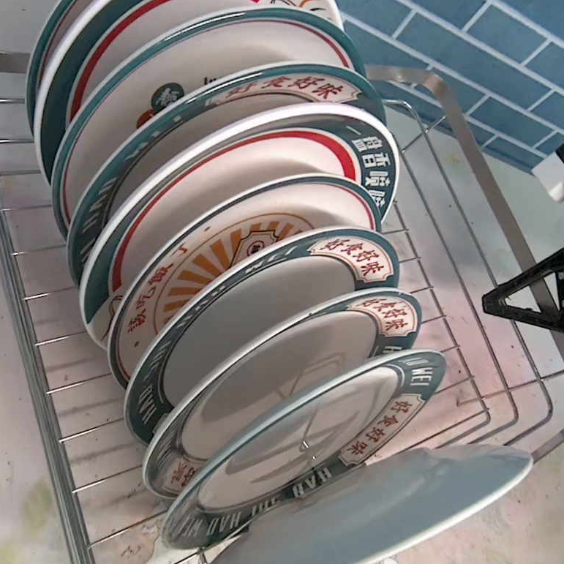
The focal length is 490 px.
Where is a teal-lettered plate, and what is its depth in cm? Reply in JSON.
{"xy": [106, 165], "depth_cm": 22.8}
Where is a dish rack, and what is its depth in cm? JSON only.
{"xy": [516, 393], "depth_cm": 52.2}
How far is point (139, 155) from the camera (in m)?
0.231
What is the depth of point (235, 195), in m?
0.233
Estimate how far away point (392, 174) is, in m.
0.309
